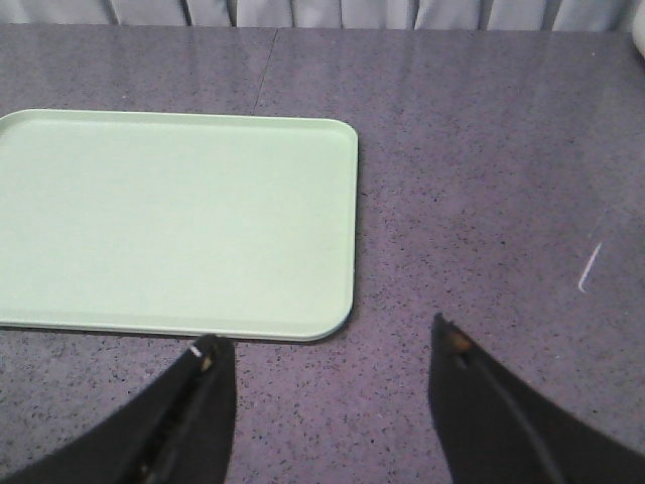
Q1. How far off is pixel (396,176) from whoever took this picture?
A1. 46.1 centimeters

Q2. Camera-to-pixel (290,18) range?
A2. 69.0 centimeters

Q3. Under 13 centimeters from the camera, pixel (304,363)? Reply YES or NO.
A3. NO

Q4. What's the camera's distance to pixel (158,340)?
A4. 34.2 centimeters

Q5. Range to pixel (595,311)?
A5. 35.4 centimeters

Q6. What depth would a depth sensor at the camera report for pixel (639,370)?
A6. 32.1 centimeters

Q7. Where along the depth axis is pixel (259,389), counting from the camera?
A7. 31.6 centimeters

